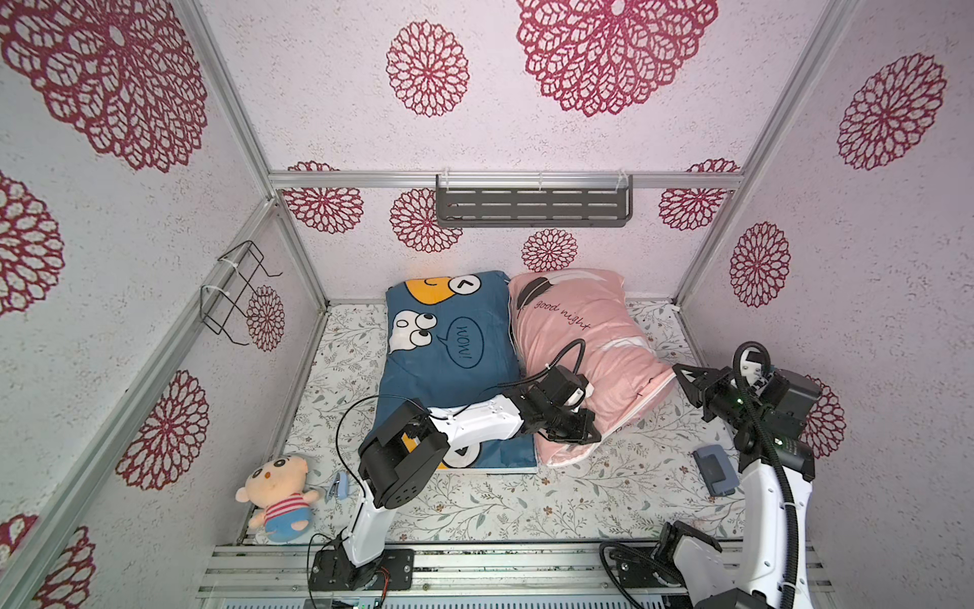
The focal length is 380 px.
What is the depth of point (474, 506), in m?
0.839
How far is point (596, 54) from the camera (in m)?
0.760
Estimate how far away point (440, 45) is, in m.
0.748
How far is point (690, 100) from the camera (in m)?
0.827
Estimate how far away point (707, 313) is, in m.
1.181
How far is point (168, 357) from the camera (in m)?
0.635
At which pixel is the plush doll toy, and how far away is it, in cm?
(277, 485), 78.0 cm
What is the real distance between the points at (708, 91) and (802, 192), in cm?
29.4
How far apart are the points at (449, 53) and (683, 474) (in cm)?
104.8
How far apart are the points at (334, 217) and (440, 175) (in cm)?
33.5
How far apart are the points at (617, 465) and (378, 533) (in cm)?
56.6
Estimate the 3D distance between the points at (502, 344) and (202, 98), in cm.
83.1
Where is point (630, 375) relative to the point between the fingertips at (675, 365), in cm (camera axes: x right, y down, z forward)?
-6.5, 2.5, 5.8
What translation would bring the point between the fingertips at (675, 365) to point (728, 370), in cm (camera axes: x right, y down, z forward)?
3.7, 0.0, -10.3
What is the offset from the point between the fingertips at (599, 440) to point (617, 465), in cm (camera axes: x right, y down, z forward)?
6.4, 7.8, 7.3
